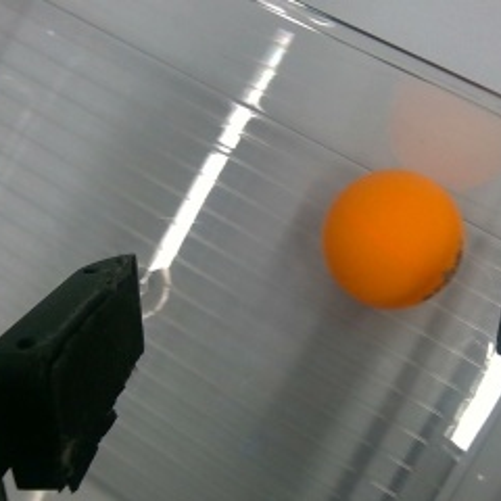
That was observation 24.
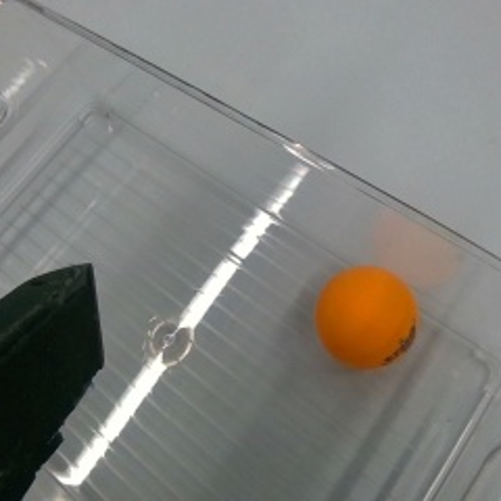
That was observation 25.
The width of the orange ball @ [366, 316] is 37 millimeters.
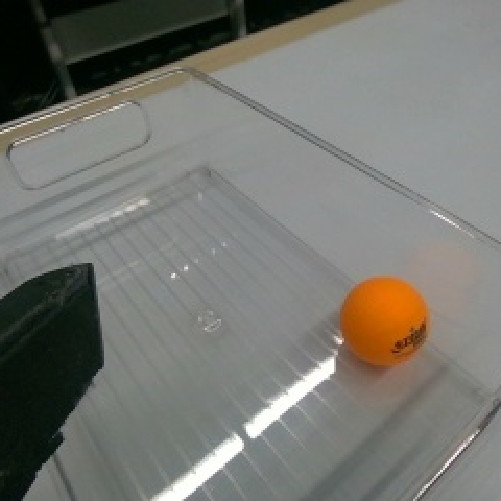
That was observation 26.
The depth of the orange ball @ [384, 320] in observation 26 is 194 millimeters.
